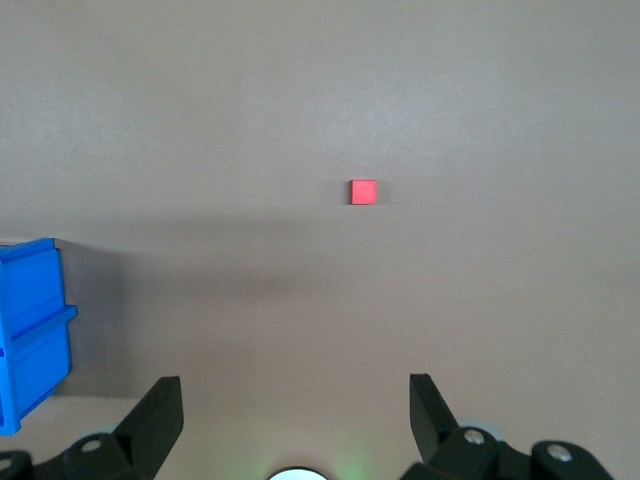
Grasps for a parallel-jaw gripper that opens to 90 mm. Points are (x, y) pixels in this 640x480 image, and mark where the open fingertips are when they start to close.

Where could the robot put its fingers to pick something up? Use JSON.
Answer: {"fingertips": [[345, 191], [380, 191]]}

